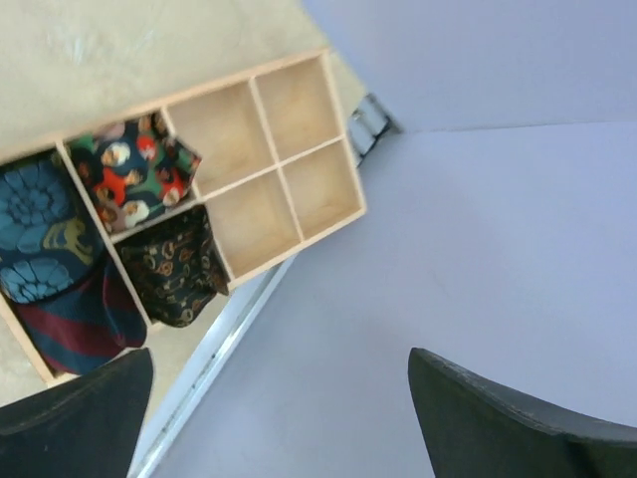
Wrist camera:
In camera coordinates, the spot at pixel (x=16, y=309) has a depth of 27.0cm.
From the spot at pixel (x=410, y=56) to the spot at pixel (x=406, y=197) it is 13.3cm.
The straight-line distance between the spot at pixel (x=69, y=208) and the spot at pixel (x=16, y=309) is 7.9cm.
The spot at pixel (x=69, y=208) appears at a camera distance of 26.1cm.
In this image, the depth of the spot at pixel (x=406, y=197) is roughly 44.7cm.
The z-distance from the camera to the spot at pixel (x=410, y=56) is 40.5cm.
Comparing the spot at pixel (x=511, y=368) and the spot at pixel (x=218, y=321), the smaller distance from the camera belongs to the spot at pixel (x=511, y=368).
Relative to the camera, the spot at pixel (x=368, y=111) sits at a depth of 50.5cm.
